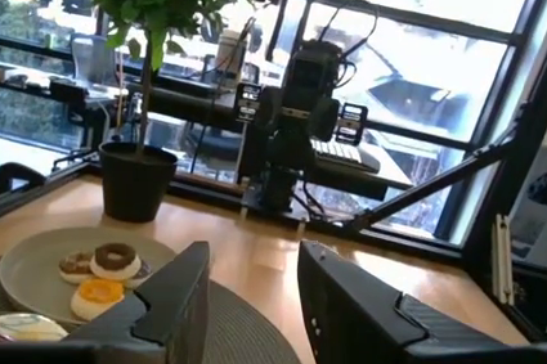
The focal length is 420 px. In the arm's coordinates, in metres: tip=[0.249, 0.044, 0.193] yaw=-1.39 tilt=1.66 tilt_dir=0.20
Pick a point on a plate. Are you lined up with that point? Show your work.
Plate: pixel (39, 292)
Spot straight below the gripper: below the image
Offset right in the image ≈ -0.147 m
Offset up in the image ≈ 0.265 m
Image right, in the arm's axes = (cos(yaw), sin(yaw)) = (cos(-1.39), sin(-1.39)) = (0.180, -0.984)
Image up, in the arm's axes = (-sin(yaw), cos(yaw)) = (0.984, 0.180)
Move = offset right * image right + offset up * image up = -0.147 * (0.180, -0.984) + 0.265 * (0.984, 0.180) = (0.234, 0.192) m
New position = tip + move = (0.249, 0.044) + (0.234, 0.192) = (0.483, 0.236) m
Distance to move = sqrt(0.234^2 + 0.192^2) = 0.303 m
Lined up (within 0.02 m)? 0.303 >= 0.02, so no
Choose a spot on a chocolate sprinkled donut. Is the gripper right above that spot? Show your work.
Chocolate sprinkled donut: pixel (116, 255)
Spot straight below the gripper: below the image
Offset right in the image ≈ -0.086 m
Offset up in the image ≈ 0.302 m
Image right, in the arm's axes = (cos(yaw), sin(yaw)) = (cos(-1.39), sin(-1.39)) = (0.180, -0.984)
Image up, in the arm's axes = (-sin(yaw), cos(yaw)) = (0.984, 0.180)
Move = offset right * image right + offset up * image up = -0.086 * (0.180, -0.984) + 0.302 * (0.984, 0.180) = (0.282, 0.139) m
New position = tip + move = (0.249, 0.044) + (0.282, 0.139) = (0.531, 0.183) m
Distance to move = sqrt(0.282^2 + 0.139^2) = 0.314 m
Lined up (within 0.02 m)? 0.314 >= 0.02, so no
